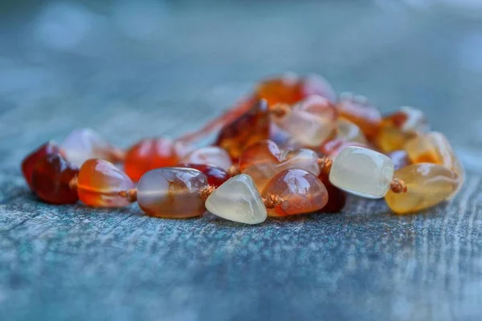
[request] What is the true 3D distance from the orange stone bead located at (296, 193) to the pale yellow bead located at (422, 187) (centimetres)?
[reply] 2.2 centimetres
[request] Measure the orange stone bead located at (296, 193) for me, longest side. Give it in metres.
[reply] 0.011 metres
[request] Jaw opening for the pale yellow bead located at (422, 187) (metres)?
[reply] 0.008 metres
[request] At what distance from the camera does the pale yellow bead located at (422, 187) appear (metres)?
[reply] 0.163 metres
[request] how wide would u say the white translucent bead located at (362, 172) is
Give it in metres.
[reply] 0.008 metres
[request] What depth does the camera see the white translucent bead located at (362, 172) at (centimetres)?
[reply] 16.0 centimetres
